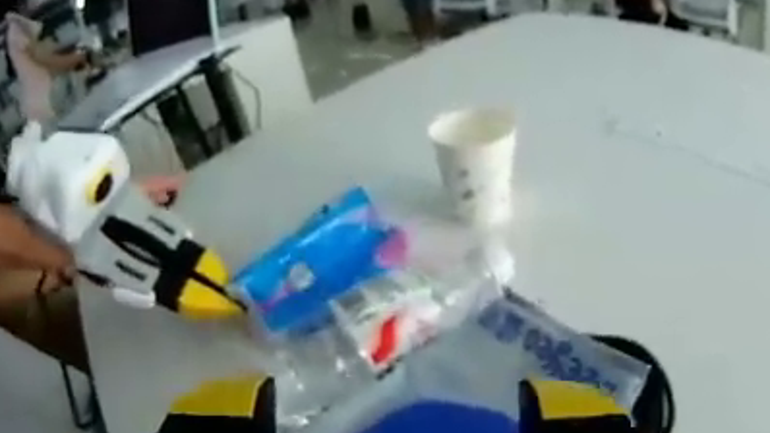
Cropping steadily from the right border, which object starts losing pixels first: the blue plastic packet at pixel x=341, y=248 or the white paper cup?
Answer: the white paper cup
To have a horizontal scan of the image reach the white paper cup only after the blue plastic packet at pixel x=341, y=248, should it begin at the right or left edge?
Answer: left
